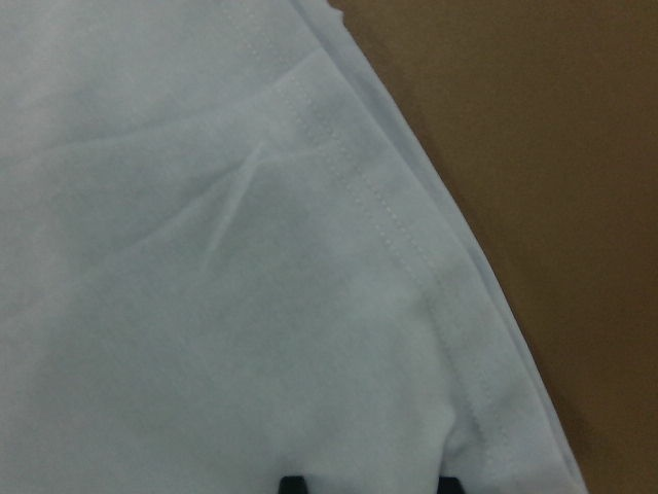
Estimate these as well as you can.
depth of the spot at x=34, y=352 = 15.8 cm.
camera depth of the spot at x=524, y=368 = 15.3 cm.
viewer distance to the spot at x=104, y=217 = 16.2 cm.
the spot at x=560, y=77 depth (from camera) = 16.4 cm.
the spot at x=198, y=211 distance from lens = 16.2 cm.
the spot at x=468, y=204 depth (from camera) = 16.1 cm.
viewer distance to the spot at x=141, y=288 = 15.9 cm.
